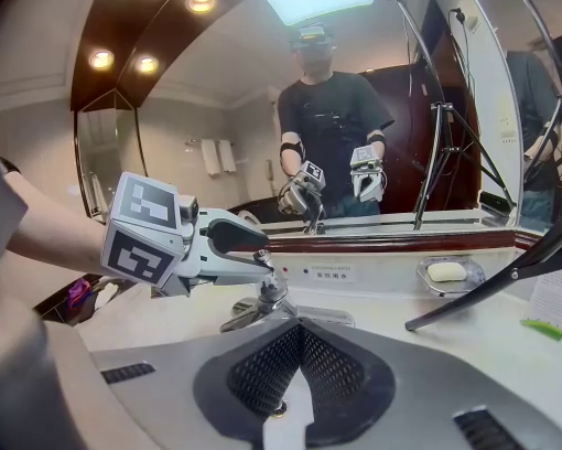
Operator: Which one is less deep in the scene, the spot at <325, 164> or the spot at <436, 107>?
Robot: The spot at <436, 107>.
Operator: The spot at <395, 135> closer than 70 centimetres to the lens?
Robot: No.
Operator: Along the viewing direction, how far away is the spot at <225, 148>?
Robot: 178.5 centimetres.
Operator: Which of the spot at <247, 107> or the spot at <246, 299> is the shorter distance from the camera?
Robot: The spot at <246, 299>.
